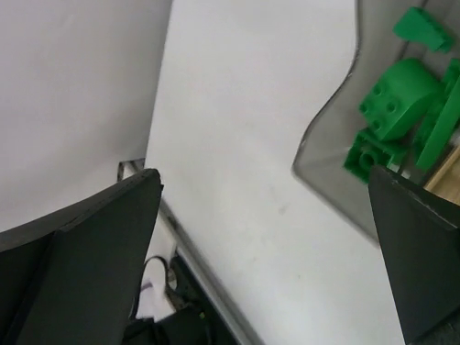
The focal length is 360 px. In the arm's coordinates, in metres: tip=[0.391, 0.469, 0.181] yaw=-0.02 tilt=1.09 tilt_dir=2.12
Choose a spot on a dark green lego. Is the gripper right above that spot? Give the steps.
Dark green lego: pixel (416, 26)
Going straight down, the gripper lands at: (403, 152)
Gap right in the image ≈ 0.008 m
Gap up in the image ≈ 0.078 m
Image right, in the arm's axes = (cos(yaw), sin(yaw)) = (cos(-0.02), sin(-0.02)) = (1.000, -0.020)
Image up, in the arm's axes = (-sin(yaw), cos(yaw)) = (0.020, 1.000)
Move = gap right × image right + gap up × image up = 0.008 × (1.000, -0.020) + 0.078 × (0.020, 1.000) = (0.010, 0.078) m
Target = tip + move = (0.391, 0.469) + (0.010, 0.078) = (0.401, 0.547) m
Length of the move = √(0.010² + 0.078²) = 0.079 m
Lined up (within 0.02 m)? 0.079 ≥ 0.02, so no
